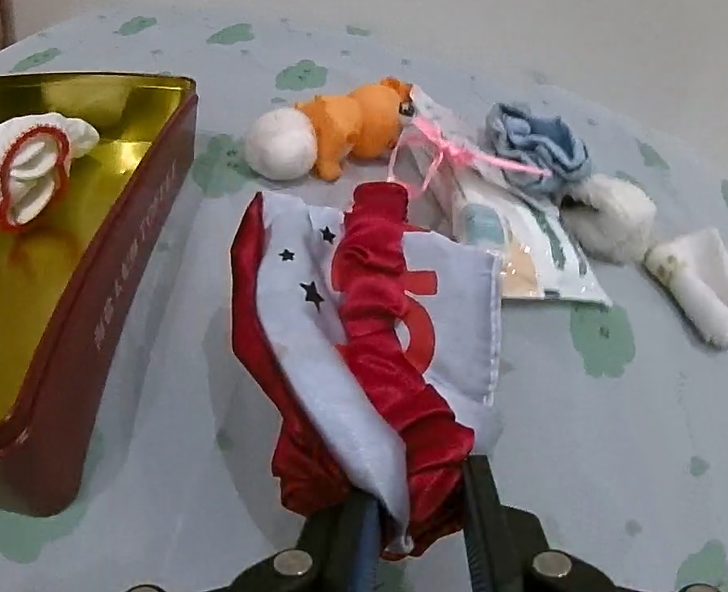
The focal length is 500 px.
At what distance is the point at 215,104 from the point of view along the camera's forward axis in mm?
359

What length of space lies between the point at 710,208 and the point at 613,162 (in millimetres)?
120

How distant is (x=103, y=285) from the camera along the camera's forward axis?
0.17 m

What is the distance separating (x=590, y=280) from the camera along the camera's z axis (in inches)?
10.53

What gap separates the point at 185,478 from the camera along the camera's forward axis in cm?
16.6

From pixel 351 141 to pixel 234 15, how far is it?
1.230 feet

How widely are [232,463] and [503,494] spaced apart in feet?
0.35

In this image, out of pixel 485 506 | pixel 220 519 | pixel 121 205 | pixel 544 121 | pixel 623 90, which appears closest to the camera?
pixel 485 506

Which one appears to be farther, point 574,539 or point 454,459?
point 574,539

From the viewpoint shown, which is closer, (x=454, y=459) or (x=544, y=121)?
(x=454, y=459)

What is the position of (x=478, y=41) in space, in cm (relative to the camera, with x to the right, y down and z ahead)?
(12.7, -30.3, 52.2)

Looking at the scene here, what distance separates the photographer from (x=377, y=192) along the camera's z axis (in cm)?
14.5

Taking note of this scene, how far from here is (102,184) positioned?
0.27 metres

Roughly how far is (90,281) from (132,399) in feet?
0.17

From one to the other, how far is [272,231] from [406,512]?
77 mm

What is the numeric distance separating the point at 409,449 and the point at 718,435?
222 millimetres

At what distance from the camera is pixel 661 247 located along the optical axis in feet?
0.98

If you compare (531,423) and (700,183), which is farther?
(700,183)

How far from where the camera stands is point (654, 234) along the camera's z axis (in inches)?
13.66

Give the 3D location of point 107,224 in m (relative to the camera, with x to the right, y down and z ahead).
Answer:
(-0.100, -0.028, 0.173)

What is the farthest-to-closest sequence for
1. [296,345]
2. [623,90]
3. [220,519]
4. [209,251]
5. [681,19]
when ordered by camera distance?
[623,90] → [681,19] → [209,251] → [220,519] → [296,345]

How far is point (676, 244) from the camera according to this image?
29.2cm

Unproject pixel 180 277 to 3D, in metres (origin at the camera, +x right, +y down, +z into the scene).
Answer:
(-0.090, -0.010, 0.231)
